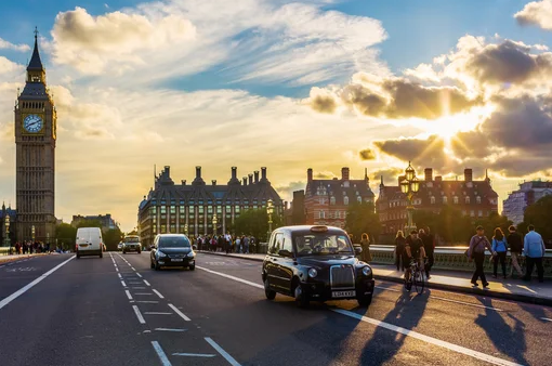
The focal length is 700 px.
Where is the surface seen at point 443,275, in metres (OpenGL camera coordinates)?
(6.56, -3.63, -27.26)

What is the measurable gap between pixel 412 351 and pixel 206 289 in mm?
12458

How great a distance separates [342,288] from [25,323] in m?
6.66

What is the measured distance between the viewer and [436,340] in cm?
1102

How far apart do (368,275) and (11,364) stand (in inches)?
339

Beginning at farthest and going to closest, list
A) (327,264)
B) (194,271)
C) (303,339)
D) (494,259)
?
(194,271) → (494,259) → (327,264) → (303,339)

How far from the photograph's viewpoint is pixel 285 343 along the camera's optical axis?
422 inches

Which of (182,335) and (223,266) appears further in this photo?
(223,266)

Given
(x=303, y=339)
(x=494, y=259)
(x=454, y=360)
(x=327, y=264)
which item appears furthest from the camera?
(x=494, y=259)

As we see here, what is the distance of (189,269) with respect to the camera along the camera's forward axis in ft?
114

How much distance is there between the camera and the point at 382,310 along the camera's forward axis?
15.4 m

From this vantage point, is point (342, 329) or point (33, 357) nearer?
point (33, 357)

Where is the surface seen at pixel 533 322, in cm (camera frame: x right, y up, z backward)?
(495, -268, -1338)

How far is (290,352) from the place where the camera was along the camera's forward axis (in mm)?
9917

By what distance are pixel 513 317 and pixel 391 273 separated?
575 inches

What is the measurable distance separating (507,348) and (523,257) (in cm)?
1669

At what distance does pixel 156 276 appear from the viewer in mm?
29136

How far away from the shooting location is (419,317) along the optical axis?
553 inches

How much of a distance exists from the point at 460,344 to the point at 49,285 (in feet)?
59.2

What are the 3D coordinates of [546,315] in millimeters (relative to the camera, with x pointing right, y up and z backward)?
(5632, -2767, -14481)

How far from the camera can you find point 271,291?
17.9 meters

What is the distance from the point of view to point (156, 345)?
10.6 metres

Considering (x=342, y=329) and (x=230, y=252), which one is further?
(x=230, y=252)
